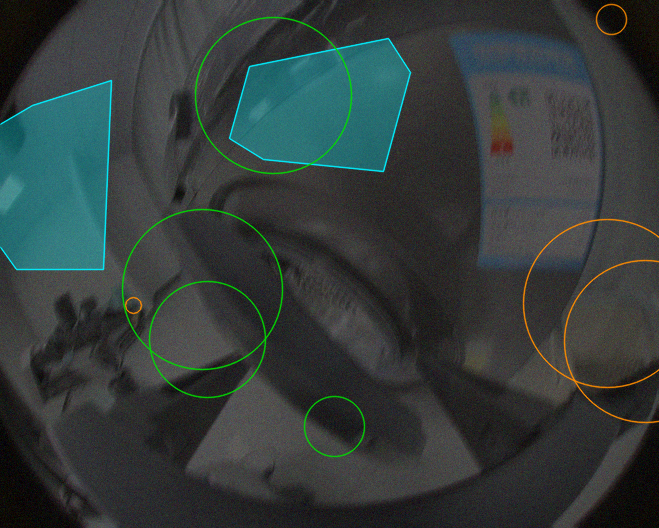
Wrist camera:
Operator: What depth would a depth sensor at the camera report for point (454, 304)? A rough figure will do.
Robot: 4 inches
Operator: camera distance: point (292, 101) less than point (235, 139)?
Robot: yes
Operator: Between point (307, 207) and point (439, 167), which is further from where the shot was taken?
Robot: point (307, 207)
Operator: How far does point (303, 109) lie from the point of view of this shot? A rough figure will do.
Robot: 3 inches
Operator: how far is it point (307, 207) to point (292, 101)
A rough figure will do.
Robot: 3 inches
